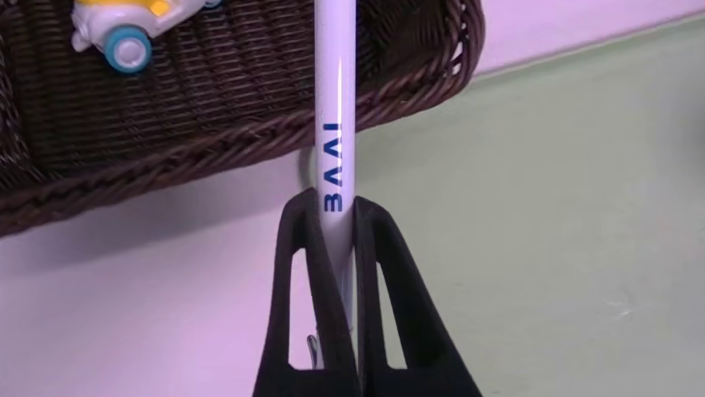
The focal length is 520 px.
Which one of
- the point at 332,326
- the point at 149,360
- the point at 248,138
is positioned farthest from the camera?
the point at 149,360

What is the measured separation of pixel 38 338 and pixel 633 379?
1.172ft

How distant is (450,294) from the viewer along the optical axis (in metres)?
0.305

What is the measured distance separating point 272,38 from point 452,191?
146mm

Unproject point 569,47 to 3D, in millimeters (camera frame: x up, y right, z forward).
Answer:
(89, 128, 327)

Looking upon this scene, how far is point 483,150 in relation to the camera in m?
0.317

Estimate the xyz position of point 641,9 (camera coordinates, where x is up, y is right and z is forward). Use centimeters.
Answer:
(11.1, 17.0, 33.0)

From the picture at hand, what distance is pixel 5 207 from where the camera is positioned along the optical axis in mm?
217

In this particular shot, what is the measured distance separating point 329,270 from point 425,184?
216 mm

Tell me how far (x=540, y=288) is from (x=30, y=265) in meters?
0.317

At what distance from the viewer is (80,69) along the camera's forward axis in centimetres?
32.0

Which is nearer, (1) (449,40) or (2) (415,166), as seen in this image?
(1) (449,40)

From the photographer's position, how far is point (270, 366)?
0.256 feet

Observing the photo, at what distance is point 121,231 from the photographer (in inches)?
12.40

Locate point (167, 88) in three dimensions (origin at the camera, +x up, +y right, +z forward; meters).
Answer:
(0.070, -0.118, 0.321)

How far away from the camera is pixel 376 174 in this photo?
1.035ft

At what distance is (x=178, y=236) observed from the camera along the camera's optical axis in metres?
0.314

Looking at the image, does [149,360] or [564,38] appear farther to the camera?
[564,38]

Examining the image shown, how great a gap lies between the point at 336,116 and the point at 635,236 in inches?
10.08

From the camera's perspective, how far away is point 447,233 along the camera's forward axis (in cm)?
31.0

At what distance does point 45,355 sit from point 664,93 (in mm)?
408

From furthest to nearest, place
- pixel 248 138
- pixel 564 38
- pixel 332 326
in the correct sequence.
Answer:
pixel 564 38, pixel 248 138, pixel 332 326

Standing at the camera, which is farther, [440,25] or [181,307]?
[181,307]
